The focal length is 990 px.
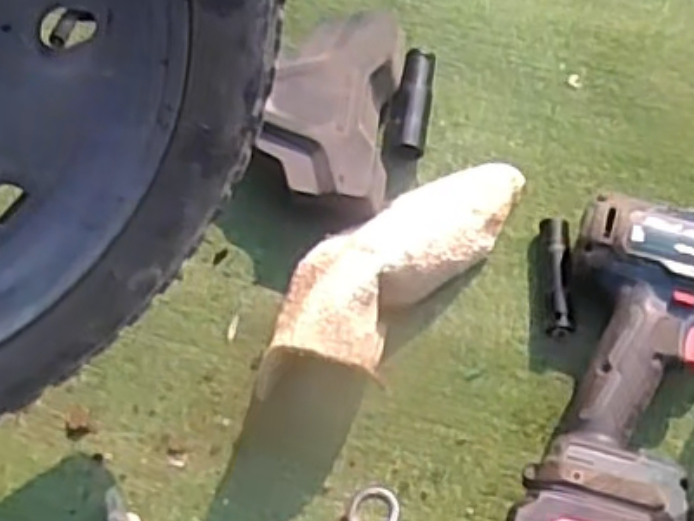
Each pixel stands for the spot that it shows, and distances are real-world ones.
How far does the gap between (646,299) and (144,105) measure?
31.7cm

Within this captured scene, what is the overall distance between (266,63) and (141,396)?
27.7 centimetres

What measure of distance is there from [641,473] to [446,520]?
136 mm

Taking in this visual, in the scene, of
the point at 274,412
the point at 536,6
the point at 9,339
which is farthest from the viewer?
the point at 536,6

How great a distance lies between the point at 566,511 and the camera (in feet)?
1.753

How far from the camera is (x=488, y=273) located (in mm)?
667

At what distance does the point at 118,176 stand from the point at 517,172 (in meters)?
0.284

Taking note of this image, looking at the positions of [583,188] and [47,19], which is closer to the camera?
[47,19]

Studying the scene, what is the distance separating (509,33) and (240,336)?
29.2 cm

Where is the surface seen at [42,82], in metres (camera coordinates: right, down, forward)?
(-0.136, -0.079, 0.463)

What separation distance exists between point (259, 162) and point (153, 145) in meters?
0.185

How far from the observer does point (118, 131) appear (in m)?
0.486

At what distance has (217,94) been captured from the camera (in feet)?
1.583

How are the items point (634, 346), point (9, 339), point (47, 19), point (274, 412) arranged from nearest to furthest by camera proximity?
point (47, 19) → point (9, 339) → point (634, 346) → point (274, 412)

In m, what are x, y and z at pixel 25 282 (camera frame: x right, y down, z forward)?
(-0.158, 0.011, 0.505)

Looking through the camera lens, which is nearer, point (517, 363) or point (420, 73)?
point (517, 363)

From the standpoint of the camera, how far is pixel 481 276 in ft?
2.189

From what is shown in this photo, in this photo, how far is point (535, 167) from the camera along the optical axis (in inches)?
27.17

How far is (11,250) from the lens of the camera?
1.653 ft

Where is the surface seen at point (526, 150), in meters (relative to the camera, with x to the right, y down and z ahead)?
(0.126, -0.077, 0.695)

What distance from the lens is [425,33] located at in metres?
0.734

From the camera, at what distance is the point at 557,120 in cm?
69.7
